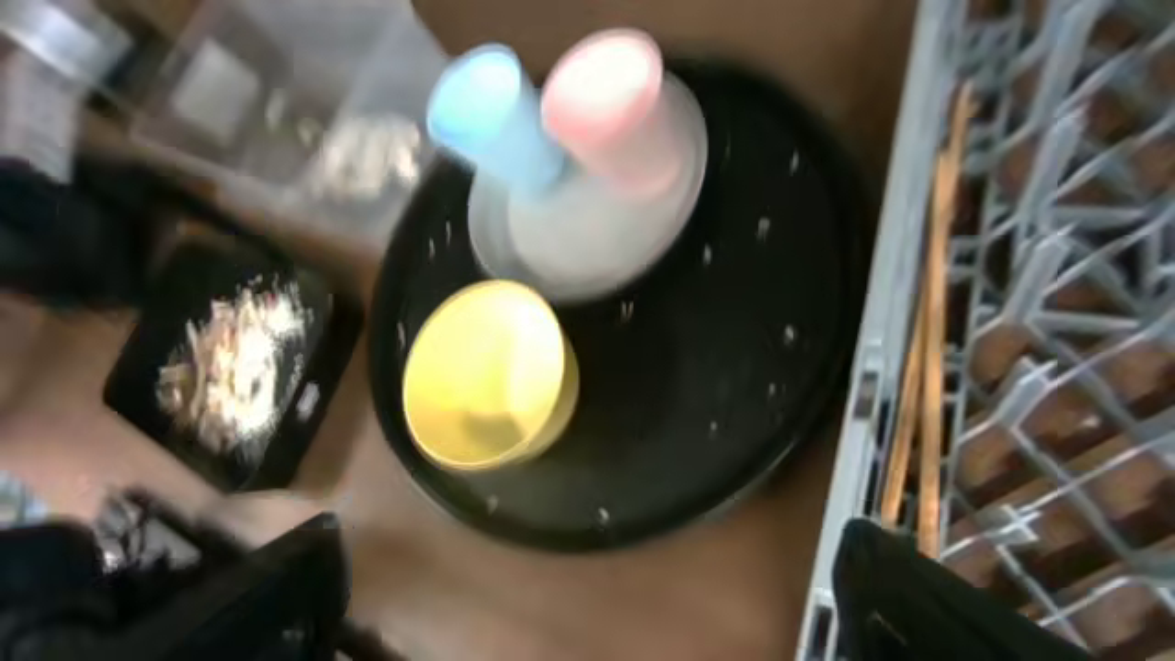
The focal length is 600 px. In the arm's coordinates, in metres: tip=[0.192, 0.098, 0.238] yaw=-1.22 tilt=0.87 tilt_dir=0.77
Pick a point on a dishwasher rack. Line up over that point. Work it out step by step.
Dishwasher rack: at (1054, 256)
Going straight down, the gripper lands at: (794, 546)
Gap right in the picture ≈ 0.119 m
Gap up in the picture ≈ 0.107 m
Picture right, in the arm's axes = (cos(yaw), sin(yaw)) = (cos(-1.22), sin(-1.22)) = (0.344, -0.939)
Picture up, in the arm's axes = (-sin(yaw), cos(yaw)) = (0.939, 0.344)
Move = gap right * picture right + gap up * picture up = 0.119 * (0.344, -0.939) + 0.107 * (0.939, 0.344) = (0.141, -0.075) m
New position = tip + move = (0.192, 0.098) + (0.141, -0.075) = (0.333, 0.023) m
Distance to move = sqrt(0.141^2 + (-0.075)^2) = 0.160 m
Lined up to begin with (within 0.02 m)? 0.160 >= 0.02, so no
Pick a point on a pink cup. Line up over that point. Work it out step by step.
Pink cup: at (610, 122)
Going straight down, the gripper lands at: (794, 546)
Gap right in the picture ≈ -0.066 m
Gap up in the picture ≈ 0.229 m
Picture right, in the arm's axes = (cos(yaw), sin(yaw)) = (cos(-1.22), sin(-1.22)) = (0.344, -0.939)
Picture up, in the arm's axes = (-sin(yaw), cos(yaw)) = (0.939, 0.344)
Move = gap right * picture right + gap up * picture up = -0.066 * (0.344, -0.939) + 0.229 * (0.939, 0.344) = (0.192, 0.141) m
New position = tip + move = (0.192, 0.098) + (0.192, 0.141) = (0.384, 0.239) m
Distance to move = sqrt(0.192^2 + 0.141^2) = 0.238 m
Lined up to begin with (within 0.02 m)? 0.238 >= 0.02, so no
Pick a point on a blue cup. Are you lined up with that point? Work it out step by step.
Blue cup: at (483, 101)
Going straight down, the gripper lands at: (794, 546)
Gap right in the picture ≈ -0.167 m
Gap up in the picture ≈ 0.289 m
Picture right, in the arm's axes = (cos(yaw), sin(yaw)) = (cos(-1.22), sin(-1.22)) = (0.344, -0.939)
Picture up, in the arm's axes = (-sin(yaw), cos(yaw)) = (0.939, 0.344)
Move = gap right * picture right + gap up * picture up = -0.167 * (0.344, -0.939) + 0.289 * (0.939, 0.344) = (0.214, 0.256) m
New position = tip + move = (0.192, 0.098) + (0.214, 0.256) = (0.406, 0.354) m
Distance to move = sqrt(0.214^2 + 0.256^2) = 0.334 m
Lined up (within 0.02 m)? 0.334 >= 0.02, so no
